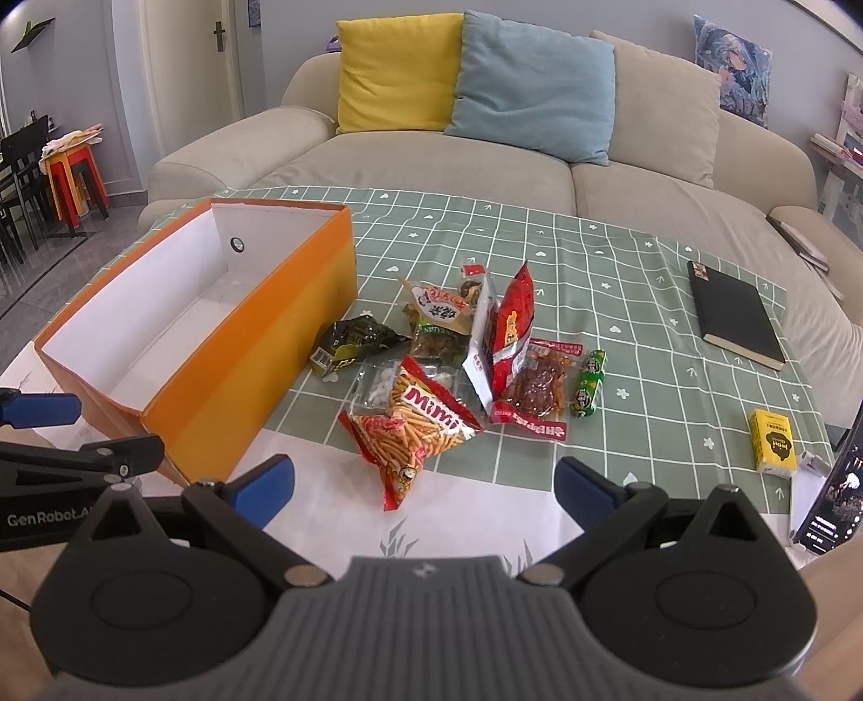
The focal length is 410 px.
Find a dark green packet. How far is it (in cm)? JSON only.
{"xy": [351, 343], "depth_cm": 38.9}
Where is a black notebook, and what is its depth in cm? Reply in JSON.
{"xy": [737, 310], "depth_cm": 46.4}
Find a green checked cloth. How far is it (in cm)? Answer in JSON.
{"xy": [621, 291], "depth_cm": 50.0}
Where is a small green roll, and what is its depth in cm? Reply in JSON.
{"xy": [591, 383], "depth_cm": 35.6}
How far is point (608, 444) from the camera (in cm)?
33.3
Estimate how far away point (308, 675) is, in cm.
3.5
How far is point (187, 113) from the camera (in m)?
1.959
